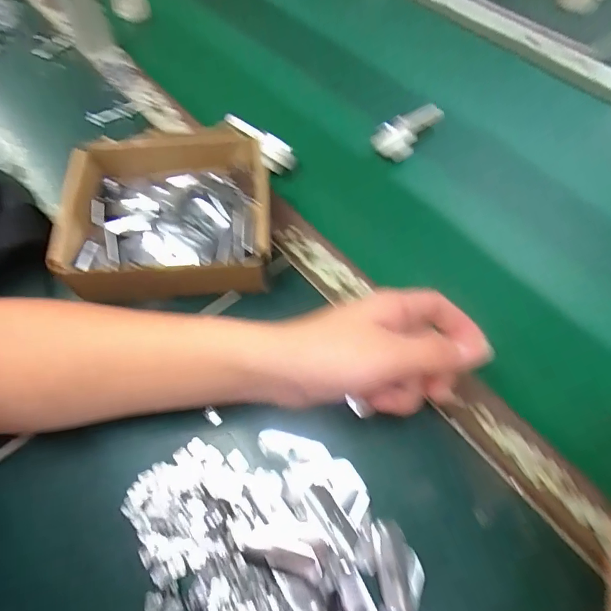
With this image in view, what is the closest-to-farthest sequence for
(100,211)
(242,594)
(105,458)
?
(242,594) < (105,458) < (100,211)

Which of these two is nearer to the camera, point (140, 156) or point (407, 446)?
point (407, 446)

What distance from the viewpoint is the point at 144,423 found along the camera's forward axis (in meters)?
0.341

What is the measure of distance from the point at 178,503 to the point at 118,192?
0.296 meters

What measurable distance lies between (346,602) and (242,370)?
156 millimetres

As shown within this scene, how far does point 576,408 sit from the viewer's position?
13.67 inches

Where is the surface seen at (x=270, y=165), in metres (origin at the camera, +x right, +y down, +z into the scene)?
(-0.036, -0.145, 0.448)

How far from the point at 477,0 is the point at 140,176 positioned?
535 millimetres

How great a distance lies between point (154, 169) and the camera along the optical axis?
42.6cm

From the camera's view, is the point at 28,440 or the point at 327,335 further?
the point at 28,440

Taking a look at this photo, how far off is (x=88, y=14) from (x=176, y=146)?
1.057 feet

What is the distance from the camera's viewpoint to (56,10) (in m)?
0.591

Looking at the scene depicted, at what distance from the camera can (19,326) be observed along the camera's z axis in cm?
28.0

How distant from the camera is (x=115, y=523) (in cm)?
32.4

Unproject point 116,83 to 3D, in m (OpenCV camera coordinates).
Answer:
(-0.226, -0.266, 0.521)

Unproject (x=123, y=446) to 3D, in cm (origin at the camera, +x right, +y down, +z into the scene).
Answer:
(-14.1, 11.0, 33.7)

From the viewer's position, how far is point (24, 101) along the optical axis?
0.527 meters

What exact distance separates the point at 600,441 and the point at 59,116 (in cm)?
64.5

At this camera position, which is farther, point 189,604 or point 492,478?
point 492,478

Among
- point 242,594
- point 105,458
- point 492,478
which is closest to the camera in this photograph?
point 242,594

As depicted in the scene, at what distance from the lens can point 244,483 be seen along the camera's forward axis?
0.305m

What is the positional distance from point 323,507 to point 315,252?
21.9 centimetres

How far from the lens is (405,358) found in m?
0.265
